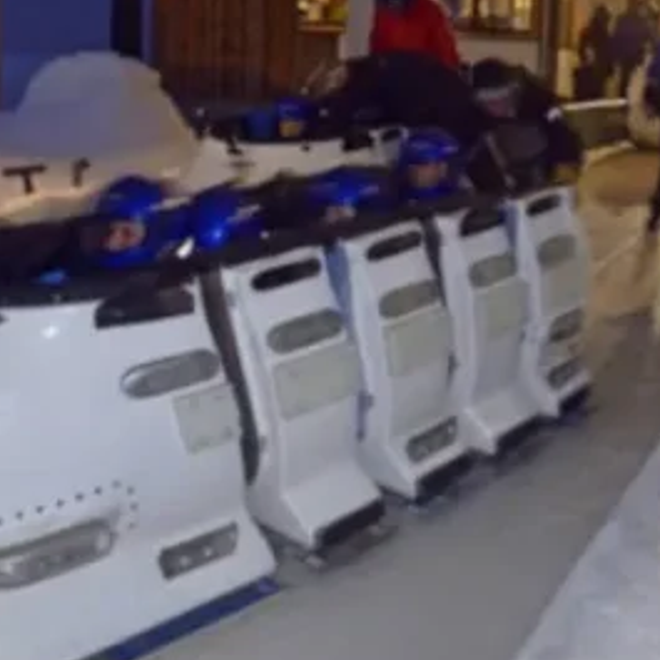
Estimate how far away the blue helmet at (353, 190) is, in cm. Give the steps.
Endpoints: (311, 184), (386, 186)
Real size ≈ 19.0 cm
Size in pixels = √((386 − 311)² + (186 − 184)²) = 75 px
Focal length ≈ 1360 px
Distance from the camera = focal length × real size / size in pixels = 1360 × 19.0 / 75 = 344.5 cm
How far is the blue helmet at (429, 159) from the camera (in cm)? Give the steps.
Endpoints: (429, 128), (429, 199)
Real size ≈ 20.7 cm
Size in pixels = 199 − 128 = 71 px
Distance from the camera = focal length × real size / size in pixels = 1360 × 20.7 / 71 = 396.5 cm
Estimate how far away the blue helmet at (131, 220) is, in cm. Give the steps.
Endpoints: (132, 174), (132, 266)
Real size ≈ 19.4 cm
Size in pixels = 266 − 174 = 92 px
Distance from the camera = focal length × real size / size in pixels = 1360 × 19.4 / 92 = 286.8 cm
